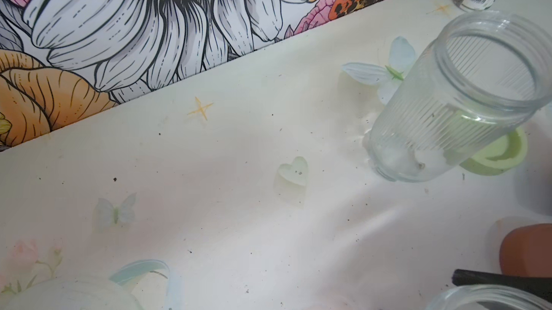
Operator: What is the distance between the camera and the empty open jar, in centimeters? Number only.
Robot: 16.2
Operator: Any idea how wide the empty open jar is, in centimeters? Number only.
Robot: 7.9
